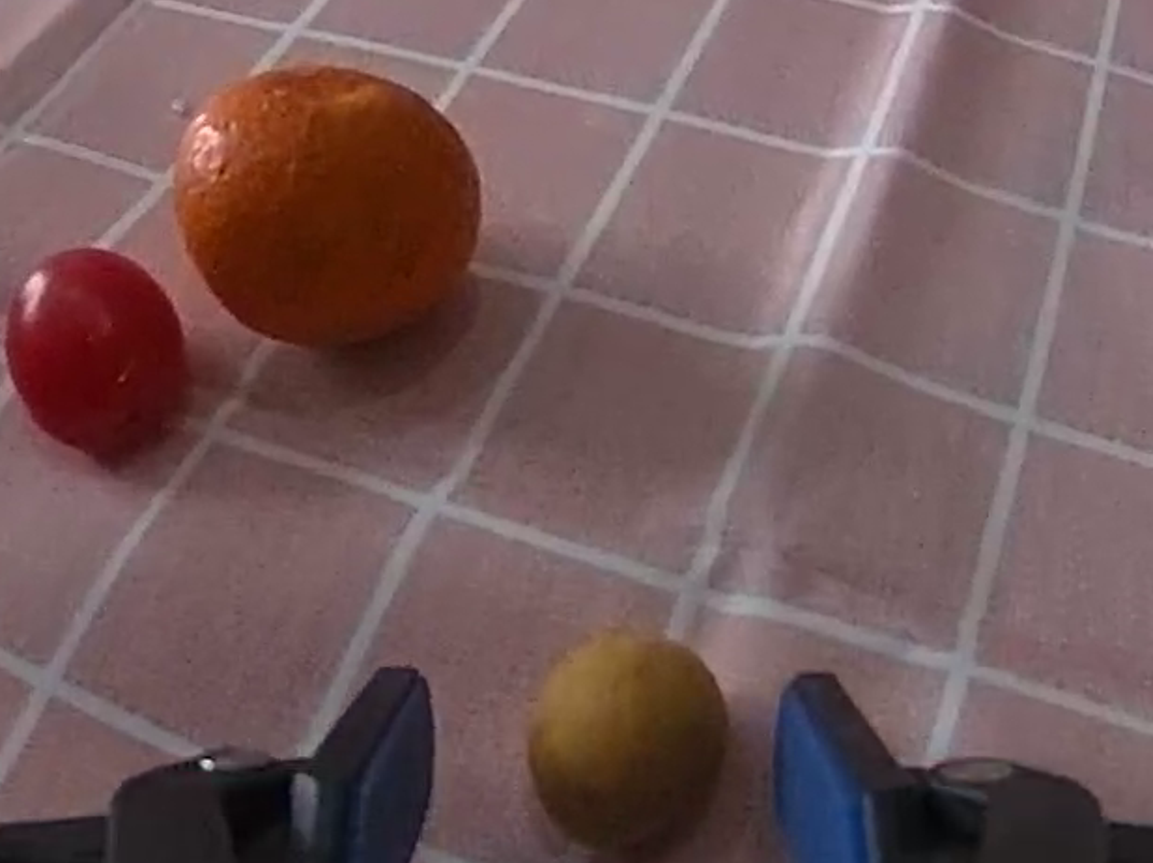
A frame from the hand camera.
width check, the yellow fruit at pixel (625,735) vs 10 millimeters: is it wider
yes
